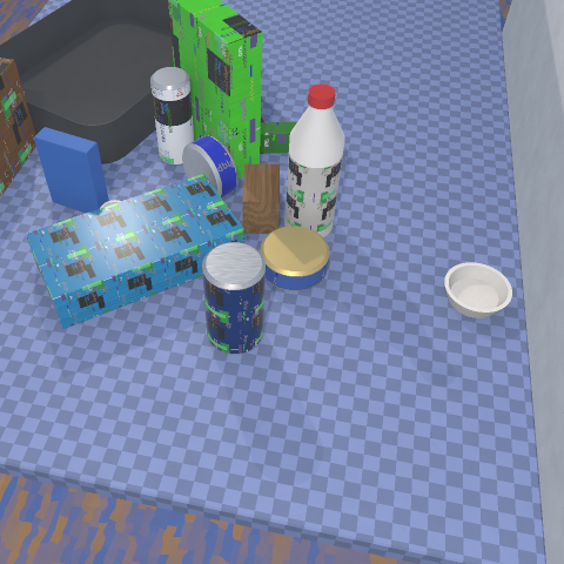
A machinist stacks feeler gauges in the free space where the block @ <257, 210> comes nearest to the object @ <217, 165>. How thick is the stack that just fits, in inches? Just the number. 0.4
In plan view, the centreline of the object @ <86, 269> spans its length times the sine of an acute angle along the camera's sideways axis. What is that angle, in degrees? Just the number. 58
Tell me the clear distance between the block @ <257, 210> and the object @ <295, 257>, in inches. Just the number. 0.7
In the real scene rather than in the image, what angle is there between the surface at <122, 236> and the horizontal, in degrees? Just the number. 0
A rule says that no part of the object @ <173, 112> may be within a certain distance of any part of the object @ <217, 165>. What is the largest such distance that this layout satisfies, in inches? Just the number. 1.1
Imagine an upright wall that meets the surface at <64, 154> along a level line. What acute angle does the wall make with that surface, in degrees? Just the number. 0
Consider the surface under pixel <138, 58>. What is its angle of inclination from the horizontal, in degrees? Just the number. 0
